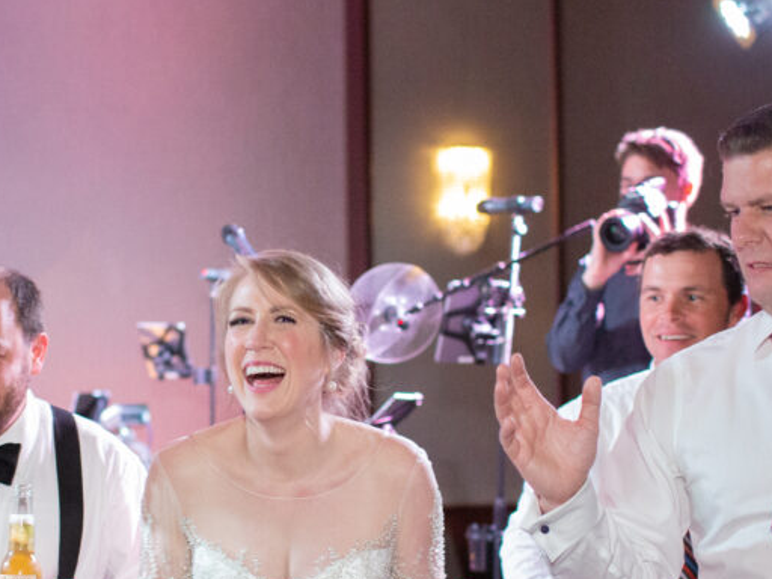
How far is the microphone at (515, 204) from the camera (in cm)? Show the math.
Edges: (477, 205), (544, 205)
Actual size across the line of sight ≈ 25.1 cm
Apparent size = 544 - 477 = 67 px
Focal length ≈ 1190 px
Distance = focal length * actual size / apparent size = 1190 * 25.1 / 67 = 445.8 cm
